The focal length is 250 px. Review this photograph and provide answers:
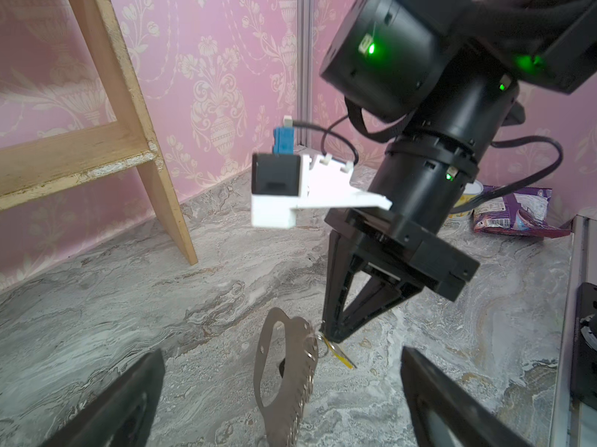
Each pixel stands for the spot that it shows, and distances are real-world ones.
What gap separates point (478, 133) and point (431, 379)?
0.481 ft

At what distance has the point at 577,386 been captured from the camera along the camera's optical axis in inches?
12.40

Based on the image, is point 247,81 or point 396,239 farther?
point 247,81

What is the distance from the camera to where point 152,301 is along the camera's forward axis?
0.41m

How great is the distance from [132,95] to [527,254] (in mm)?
670

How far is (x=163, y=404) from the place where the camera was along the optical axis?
0.30 m

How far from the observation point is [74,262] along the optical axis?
1.547 ft

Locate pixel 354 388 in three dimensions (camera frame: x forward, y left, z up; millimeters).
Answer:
(315, -67, -188)

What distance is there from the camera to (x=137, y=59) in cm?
47.1

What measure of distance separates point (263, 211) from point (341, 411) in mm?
259

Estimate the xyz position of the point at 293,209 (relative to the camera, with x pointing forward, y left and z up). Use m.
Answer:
(0.165, 0.004, 0.009)

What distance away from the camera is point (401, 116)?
0.17 meters

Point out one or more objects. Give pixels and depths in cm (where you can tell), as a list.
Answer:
- purple snack bag (511, 212): 51.6 cm
- keyring (283, 386)
- cup (469, 197)
- yellow key (341, 355)

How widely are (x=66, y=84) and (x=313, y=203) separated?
1.734 ft

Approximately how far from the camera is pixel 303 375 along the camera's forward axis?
213mm

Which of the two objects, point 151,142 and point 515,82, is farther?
point 151,142

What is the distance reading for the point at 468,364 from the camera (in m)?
0.34

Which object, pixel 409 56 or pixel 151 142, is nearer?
pixel 409 56
